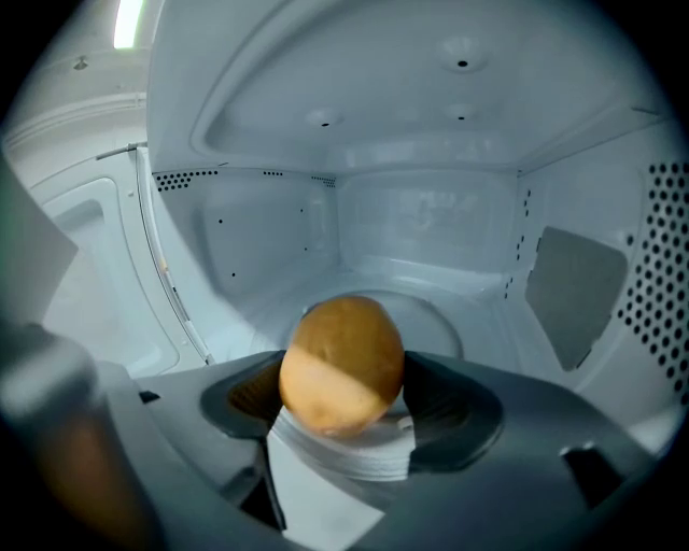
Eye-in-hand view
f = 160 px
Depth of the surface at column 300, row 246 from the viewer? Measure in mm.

Roughly 253 mm.

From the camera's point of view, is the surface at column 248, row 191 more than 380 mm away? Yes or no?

no

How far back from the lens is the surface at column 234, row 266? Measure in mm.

About 163 mm from the camera.

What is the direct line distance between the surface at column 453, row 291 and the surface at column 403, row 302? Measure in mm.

Roughly 94 mm.

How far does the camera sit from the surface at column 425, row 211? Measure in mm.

It's roughly 227 mm from the lens.

